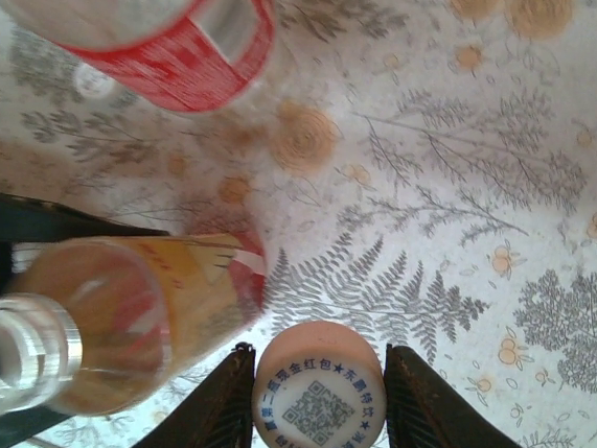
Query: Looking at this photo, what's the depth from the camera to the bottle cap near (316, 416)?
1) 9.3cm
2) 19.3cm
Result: 1)
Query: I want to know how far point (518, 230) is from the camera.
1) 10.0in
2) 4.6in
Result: 1)
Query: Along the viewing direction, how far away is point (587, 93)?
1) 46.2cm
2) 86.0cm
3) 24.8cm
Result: 3)
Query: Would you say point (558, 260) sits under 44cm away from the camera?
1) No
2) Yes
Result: 2)
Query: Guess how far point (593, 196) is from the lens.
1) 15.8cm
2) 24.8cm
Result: 2)
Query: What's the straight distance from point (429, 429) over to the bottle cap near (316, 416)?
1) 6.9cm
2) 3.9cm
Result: 2)
